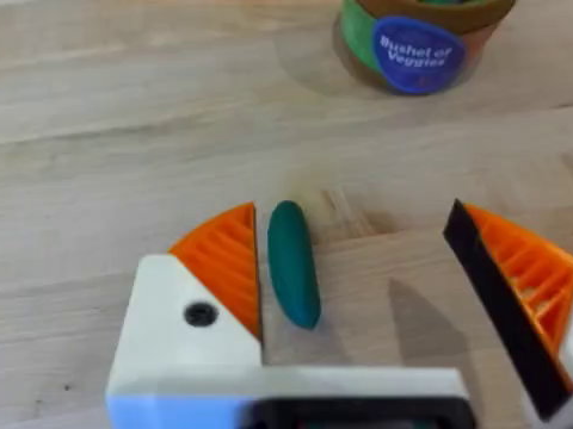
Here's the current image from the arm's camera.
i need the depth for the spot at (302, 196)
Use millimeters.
236 millimeters.
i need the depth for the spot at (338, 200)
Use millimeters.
237 millimeters.
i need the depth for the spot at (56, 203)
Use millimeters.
218 millimeters.
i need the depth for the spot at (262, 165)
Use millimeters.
242 millimeters.
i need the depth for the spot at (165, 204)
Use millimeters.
227 millimeters.
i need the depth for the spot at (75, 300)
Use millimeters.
204 millimeters.
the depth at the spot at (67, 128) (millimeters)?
Estimated at 229 millimeters.
